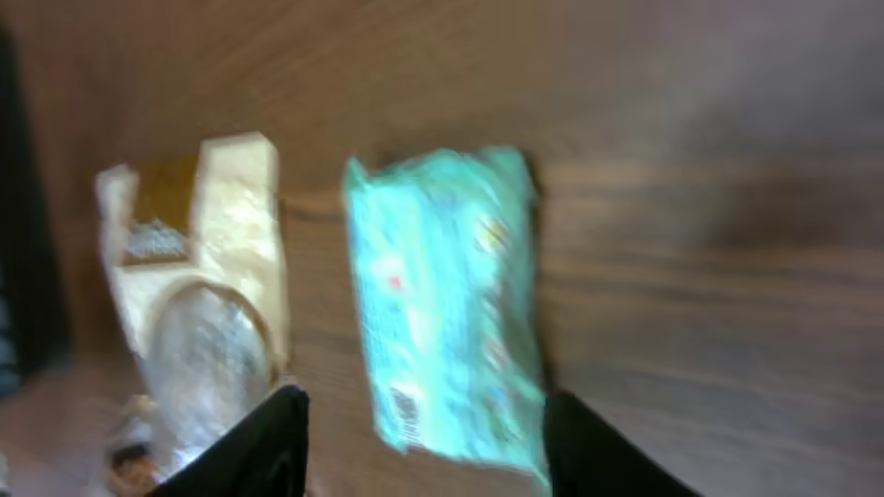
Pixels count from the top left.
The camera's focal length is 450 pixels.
**how wide would u say the teal packet is
(in cm)**
6.6

**Tell me the distance between the camera and the teal packet. (in cm)**
14.8

**The teal packet, length end to end? (in cm)**
11.2

